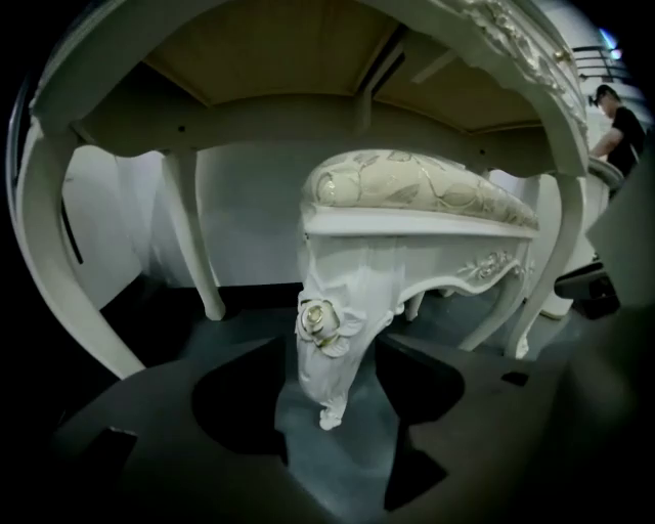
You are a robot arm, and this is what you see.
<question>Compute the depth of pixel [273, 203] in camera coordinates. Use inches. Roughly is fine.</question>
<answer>approx. 16 in</answer>
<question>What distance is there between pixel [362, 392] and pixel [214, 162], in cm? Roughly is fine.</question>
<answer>approx. 69 cm</answer>
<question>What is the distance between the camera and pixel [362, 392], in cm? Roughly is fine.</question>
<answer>approx. 29 cm</answer>
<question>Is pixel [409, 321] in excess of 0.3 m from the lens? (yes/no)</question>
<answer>yes</answer>
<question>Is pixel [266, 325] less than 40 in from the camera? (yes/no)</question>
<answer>yes</answer>
